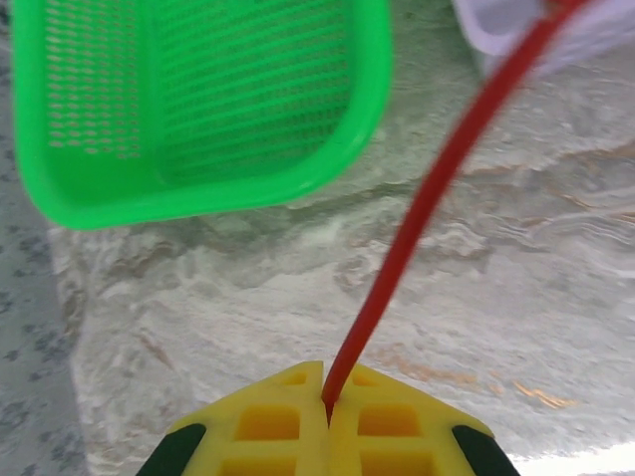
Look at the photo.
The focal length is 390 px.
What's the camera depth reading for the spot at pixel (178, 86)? Approximately 0.340 m.
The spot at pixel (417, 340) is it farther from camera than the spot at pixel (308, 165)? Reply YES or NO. YES.
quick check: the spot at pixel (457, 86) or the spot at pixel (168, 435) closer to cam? Going with the spot at pixel (168, 435).
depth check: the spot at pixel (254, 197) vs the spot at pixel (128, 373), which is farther The farther one is the spot at pixel (128, 373).
